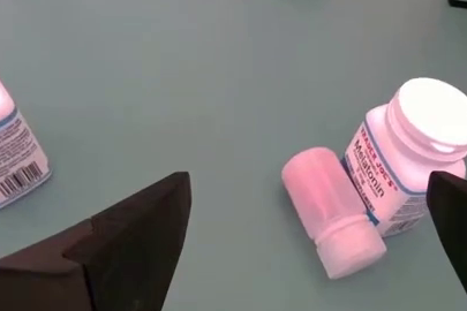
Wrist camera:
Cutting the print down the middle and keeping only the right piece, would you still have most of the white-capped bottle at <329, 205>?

yes

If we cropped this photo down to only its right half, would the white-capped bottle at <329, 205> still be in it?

yes

